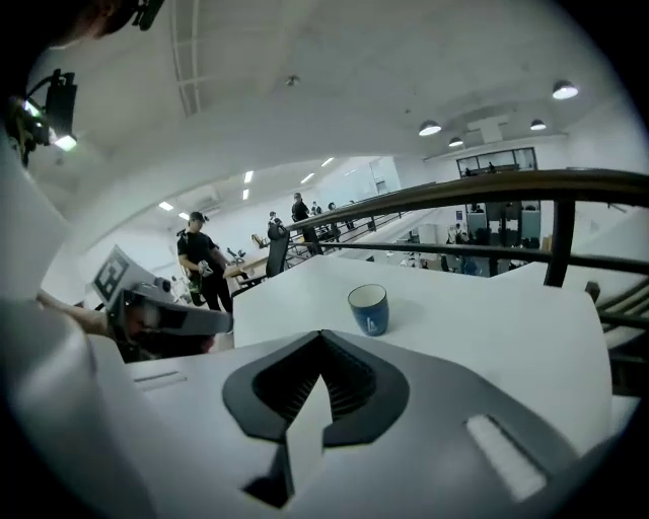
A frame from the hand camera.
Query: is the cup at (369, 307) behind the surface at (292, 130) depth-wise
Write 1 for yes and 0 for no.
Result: 0
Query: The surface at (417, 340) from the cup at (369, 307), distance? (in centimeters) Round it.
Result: 12 centimeters.
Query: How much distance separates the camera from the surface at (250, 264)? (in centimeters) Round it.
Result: 171 centimeters.
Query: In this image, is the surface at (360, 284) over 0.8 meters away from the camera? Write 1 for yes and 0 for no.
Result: 0
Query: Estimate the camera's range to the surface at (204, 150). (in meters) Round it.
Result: 1.69 meters.
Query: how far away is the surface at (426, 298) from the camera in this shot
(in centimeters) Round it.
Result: 33 centimeters.
